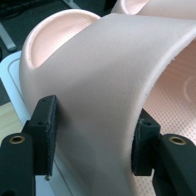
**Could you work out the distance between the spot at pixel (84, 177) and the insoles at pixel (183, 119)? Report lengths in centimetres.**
7.1 cm.

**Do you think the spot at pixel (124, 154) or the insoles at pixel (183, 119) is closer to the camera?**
The spot at pixel (124, 154).

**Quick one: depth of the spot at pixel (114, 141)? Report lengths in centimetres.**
7.1 cm.

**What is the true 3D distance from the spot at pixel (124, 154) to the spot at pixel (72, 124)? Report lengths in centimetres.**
2.8 cm.

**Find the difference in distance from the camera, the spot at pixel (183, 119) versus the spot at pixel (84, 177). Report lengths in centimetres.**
3.1 cm.

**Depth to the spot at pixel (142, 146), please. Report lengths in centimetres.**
7.3 cm.

